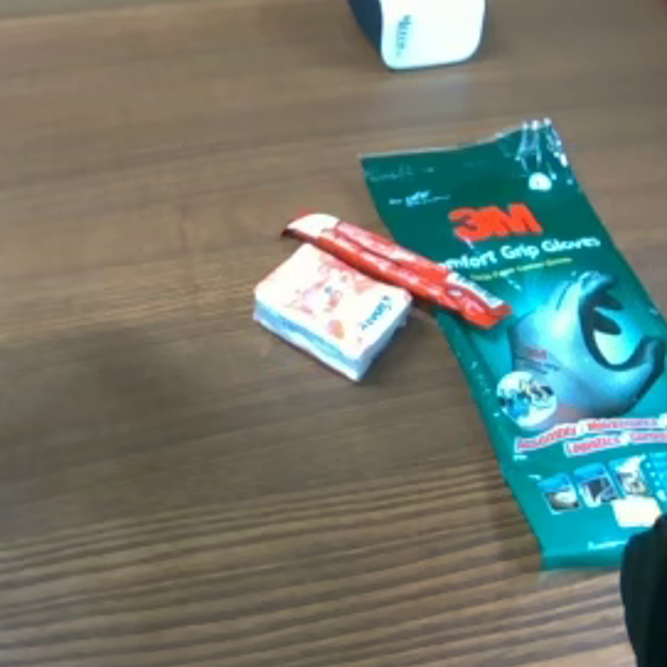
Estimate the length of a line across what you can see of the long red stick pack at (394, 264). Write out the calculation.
Real size ≈ 14.2 cm
Edge pixels: (298, 219), (503, 317)
Size in the image = √((503 - 298)² + (317 - 219)²) = 227 px
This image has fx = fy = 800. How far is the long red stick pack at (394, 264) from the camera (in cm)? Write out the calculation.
Distance from the camera = focal length · real size / size in the image = 800 · 14.2 / 227 = 50.0 cm
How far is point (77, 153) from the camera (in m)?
0.569
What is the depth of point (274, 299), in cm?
44.3
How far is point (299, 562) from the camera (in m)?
0.361
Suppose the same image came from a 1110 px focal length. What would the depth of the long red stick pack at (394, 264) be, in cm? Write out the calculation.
Distance from the camera = focal length · real size / size in the image = 1110 · 14.2 / 227 = 69.4 cm
